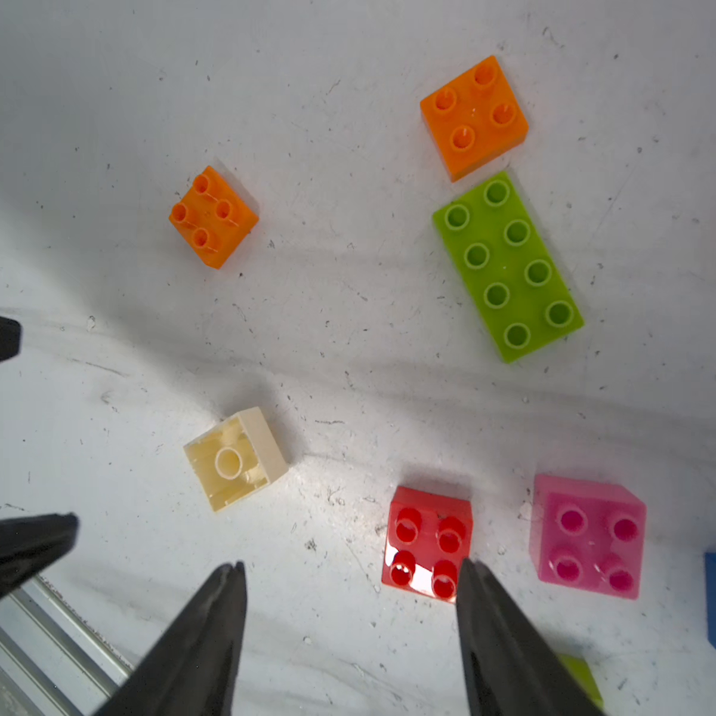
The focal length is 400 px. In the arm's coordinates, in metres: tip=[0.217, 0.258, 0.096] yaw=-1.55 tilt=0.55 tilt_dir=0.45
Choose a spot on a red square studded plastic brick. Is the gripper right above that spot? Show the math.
Red square studded plastic brick: at (425, 538)
Where the gripper would land: (394, 501)
Offset right in the image ≈ 0.013 m
Offset up in the image ≈ -0.011 m
Image right, in the arm's axes = (cos(yaw), sin(yaw)) = (cos(-1.55), sin(-1.55)) = (0.021, -1.000)
Image up, in the arm's axes = (-sin(yaw), cos(yaw)) = (1.000, 0.021)
Move = offset right × image right + offset up × image up = 0.013 × (0.021, -1.000) + (-0.011) × (1.000, 0.021) = (-0.011, -0.013) m
Goal = tip + move = (0.217, 0.258) + (-0.011, -0.013) = (0.206, 0.245) m
Distance to move = √((-0.011)² + (-0.013)²) = 0.017 m
Lined up (within 0.02 m)? 0.017 < 0.02, so yes
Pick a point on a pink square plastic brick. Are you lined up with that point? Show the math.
Pink square plastic brick: at (589, 536)
Where the gripper would land: (394, 501)
Offset right in the image ≈ 0.069 m
Offset up in the image ≈ -0.004 m
Image right, in the arm's axes = (cos(yaw), sin(yaw)) = (cos(-1.55), sin(-1.55)) = (0.021, -1.000)
Image up, in the arm's axes = (-sin(yaw), cos(yaw)) = (1.000, 0.021)
Move = offset right × image right + offset up × image up = 0.069 × (0.021, -1.000) + (-0.004) × (1.000, 0.021) = (-0.003, -0.069) m
Goal = tip + move = (0.217, 0.258) + (-0.003, -0.069) = (0.214, 0.189) m
Distance to move = √((-0.003)² + (-0.069)²) = 0.069 m
Lined up (within 0.02 m)? 0.069 ≥ 0.02, so no
